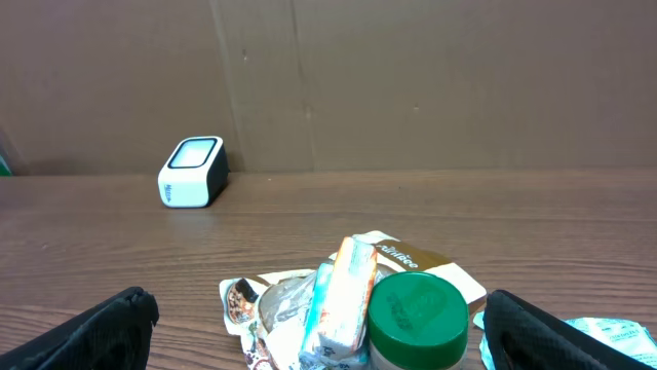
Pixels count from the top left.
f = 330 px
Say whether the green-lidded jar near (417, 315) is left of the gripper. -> no
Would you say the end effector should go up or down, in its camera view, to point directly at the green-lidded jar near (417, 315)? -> down
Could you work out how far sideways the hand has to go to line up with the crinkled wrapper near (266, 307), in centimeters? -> left by 5.5cm
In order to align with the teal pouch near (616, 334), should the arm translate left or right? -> right
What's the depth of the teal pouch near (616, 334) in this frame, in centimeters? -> ~24.5cm
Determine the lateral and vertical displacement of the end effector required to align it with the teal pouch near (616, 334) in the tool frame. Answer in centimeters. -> right by 21.5cm / down by 13.2cm
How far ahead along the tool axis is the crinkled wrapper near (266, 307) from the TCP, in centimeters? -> ~15.5cm
